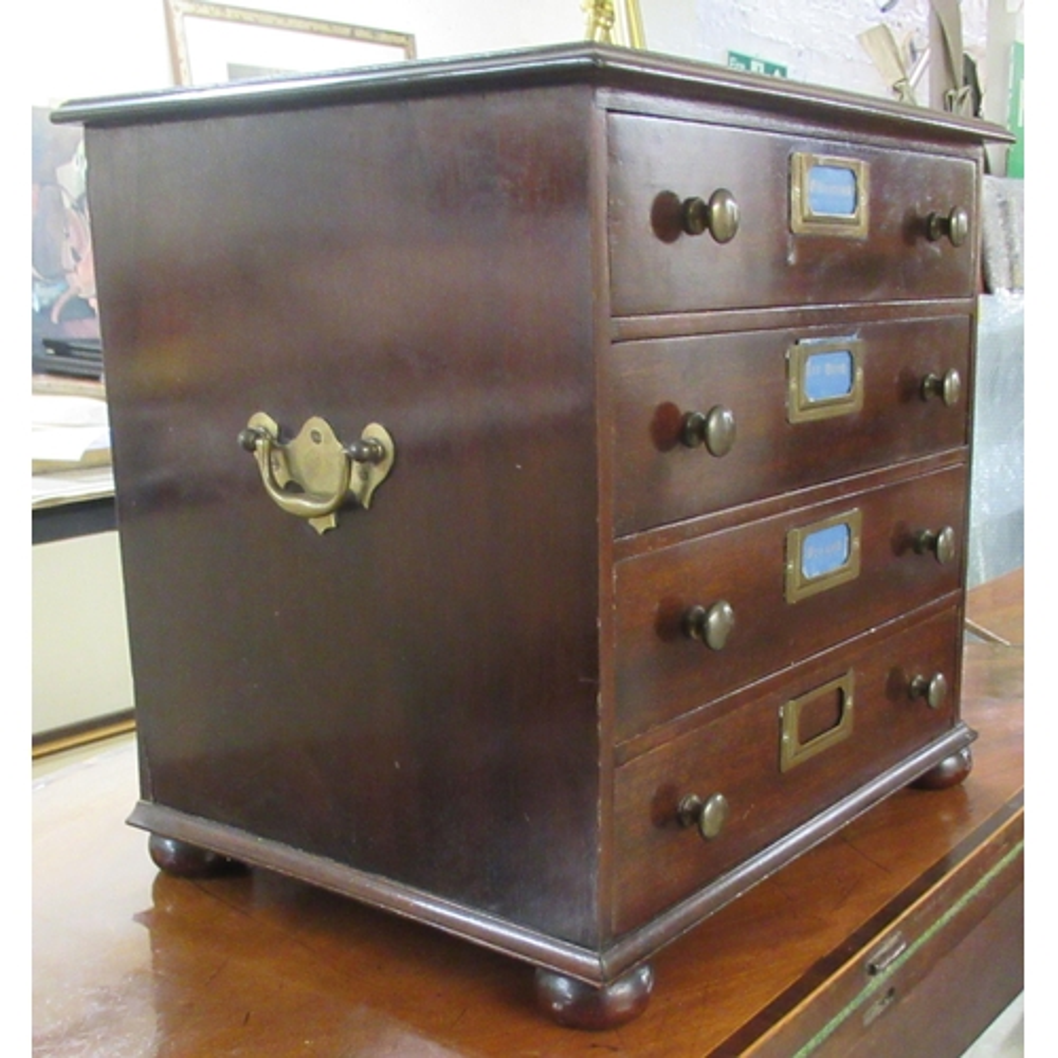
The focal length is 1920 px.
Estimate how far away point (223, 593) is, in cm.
104.8
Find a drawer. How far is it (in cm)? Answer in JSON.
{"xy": [773, 216], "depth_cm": 98.1}
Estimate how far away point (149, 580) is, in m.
1.081
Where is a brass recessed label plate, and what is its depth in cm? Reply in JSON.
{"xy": [809, 720], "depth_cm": 108.2}
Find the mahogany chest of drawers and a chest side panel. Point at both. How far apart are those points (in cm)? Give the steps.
Mahogany chest of drawers: at (534, 485), depth: about 91.2 cm
Chest side panel: at (458, 536), depth: about 94.4 cm
Offset across the image: about 4.5 cm
Depth offset = 94.4 - 91.2 = 3.2 cm
Total distance = sqrt(offset across the image^2 + depth offset^2) = sqrt(4.5^2 + 3.2^2) = 5.5 cm
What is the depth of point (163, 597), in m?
1.076
